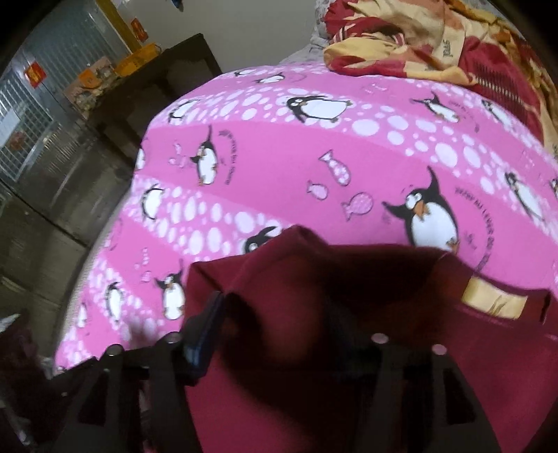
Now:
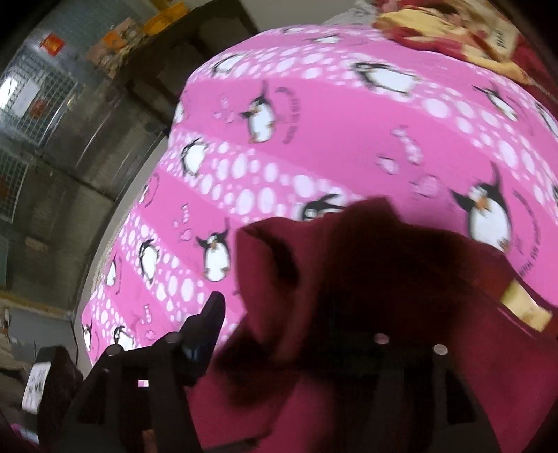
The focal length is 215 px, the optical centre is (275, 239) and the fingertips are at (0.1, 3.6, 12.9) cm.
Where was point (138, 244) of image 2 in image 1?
[104, 286]
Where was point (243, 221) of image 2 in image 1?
[195, 260]
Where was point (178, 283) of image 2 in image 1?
[141, 323]
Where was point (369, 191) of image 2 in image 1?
[302, 219]
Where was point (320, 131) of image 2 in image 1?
[255, 169]
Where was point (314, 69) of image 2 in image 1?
[251, 110]
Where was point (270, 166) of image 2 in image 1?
[215, 207]
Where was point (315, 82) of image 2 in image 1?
[250, 122]
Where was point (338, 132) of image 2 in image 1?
[271, 168]
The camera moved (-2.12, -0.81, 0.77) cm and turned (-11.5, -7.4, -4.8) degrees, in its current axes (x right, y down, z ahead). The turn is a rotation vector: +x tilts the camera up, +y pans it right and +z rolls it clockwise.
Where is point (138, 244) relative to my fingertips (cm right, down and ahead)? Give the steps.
Match in image 1: (104, 286)
Lens distortion: too large to triangulate
Depth by eye ≈ 25.7 cm
Right of the camera ≈ -19.2 cm
Down from the camera ≈ 0.6 cm
Offset = (right, down, depth) - fingertips = (-19.2, 0.6, 25.7) - (0.1, 3.6, 12.9) = (-19.3, -3.0, 12.8) cm
Would closing now pinch that exact spot? no
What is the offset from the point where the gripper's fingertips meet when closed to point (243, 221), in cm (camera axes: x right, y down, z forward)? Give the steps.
Match in image 1: (195, 260)
Lens distortion: too large to triangulate
Depth by eye ≈ 19.4 cm
Right of the camera = (x - centre x) * depth / focal length = (243 - 275) * 19.4 / 215 = -2.9 cm
Down from the camera = (y - centre y) * depth / focal length = (221 - 239) * 19.4 / 215 = -1.6 cm
Offset = (right, down, depth) - fingertips = (-2.9, -1.6, 19.4) - (0.1, 3.6, 12.9) = (-3.0, -5.2, 6.5) cm
Would closing now pinch that exact spot? no
